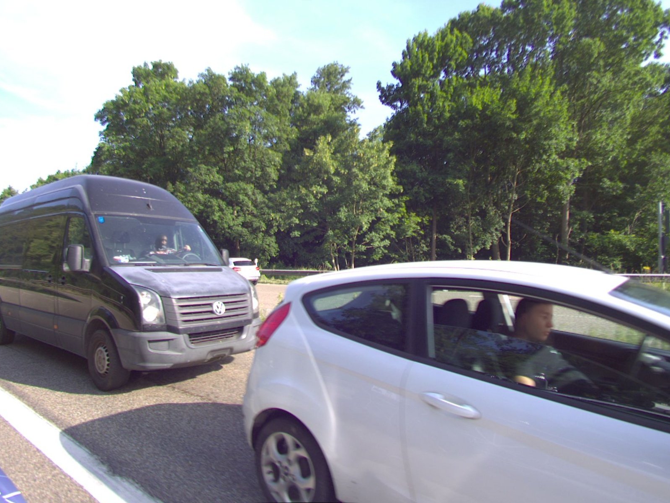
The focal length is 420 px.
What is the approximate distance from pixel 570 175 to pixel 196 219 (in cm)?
3159

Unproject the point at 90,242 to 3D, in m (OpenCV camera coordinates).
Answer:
(-2.96, -0.10, 4.88)

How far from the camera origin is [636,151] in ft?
121

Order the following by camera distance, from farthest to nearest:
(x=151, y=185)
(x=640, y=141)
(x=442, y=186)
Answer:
(x=640, y=141), (x=442, y=186), (x=151, y=185)

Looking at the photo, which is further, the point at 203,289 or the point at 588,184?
the point at 588,184

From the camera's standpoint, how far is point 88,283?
474 cm

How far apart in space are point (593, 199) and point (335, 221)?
34.3 m

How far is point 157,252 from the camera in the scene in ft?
20.9

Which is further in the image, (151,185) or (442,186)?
(442,186)

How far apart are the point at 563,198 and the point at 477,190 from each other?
9521 mm

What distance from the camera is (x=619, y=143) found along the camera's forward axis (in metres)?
38.2

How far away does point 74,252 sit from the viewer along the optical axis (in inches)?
187

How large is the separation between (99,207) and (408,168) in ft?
92.7

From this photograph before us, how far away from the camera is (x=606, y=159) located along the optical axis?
1463 inches

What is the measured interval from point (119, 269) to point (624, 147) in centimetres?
5252

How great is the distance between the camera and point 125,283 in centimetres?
442

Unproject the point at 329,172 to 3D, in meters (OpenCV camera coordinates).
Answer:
(-0.37, -4.64, 25.13)

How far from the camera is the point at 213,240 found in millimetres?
6378

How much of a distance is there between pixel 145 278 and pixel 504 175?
3460cm

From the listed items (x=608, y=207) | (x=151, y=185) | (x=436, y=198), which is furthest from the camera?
(x=608, y=207)

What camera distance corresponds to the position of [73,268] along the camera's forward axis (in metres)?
4.69

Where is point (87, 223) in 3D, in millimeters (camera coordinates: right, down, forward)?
(-3065, -337, 4979)

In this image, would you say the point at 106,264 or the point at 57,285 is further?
the point at 57,285
